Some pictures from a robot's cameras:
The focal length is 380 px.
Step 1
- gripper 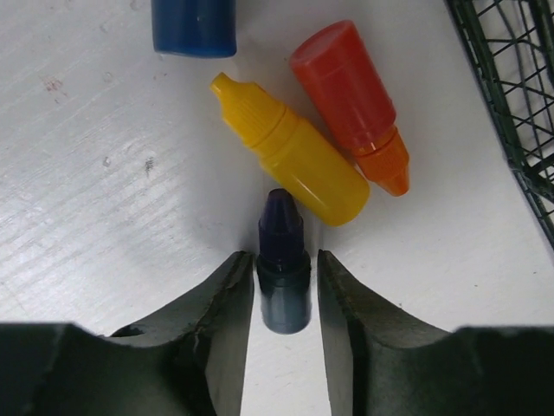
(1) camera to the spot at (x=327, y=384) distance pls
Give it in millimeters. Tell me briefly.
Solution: 91mm from the camera.
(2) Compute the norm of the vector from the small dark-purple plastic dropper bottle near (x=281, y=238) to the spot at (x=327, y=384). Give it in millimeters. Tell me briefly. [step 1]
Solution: Best guess: 50mm.
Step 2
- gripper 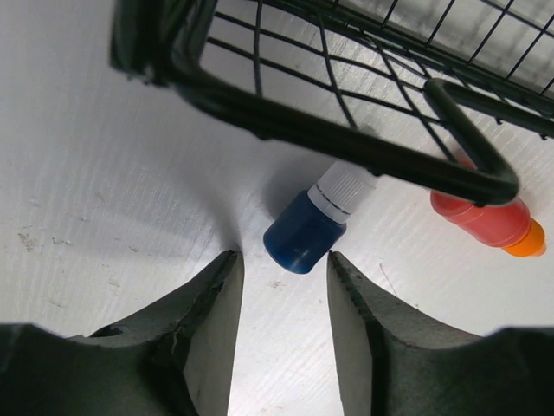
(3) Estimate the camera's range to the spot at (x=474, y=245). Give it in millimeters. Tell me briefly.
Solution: About 165mm.
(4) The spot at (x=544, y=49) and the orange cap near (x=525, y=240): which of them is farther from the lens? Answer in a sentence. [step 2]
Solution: The orange cap near (x=525, y=240) is the more distant one.
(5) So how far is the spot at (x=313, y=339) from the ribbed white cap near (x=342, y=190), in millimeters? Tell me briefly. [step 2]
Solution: About 107mm apart.
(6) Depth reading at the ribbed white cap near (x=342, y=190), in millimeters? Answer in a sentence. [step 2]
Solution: I'd say 128mm.
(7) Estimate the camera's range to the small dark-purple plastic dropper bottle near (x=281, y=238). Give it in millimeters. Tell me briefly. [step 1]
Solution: 126mm or so.
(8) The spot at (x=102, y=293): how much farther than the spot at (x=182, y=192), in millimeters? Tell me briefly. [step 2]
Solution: Just about 31mm.
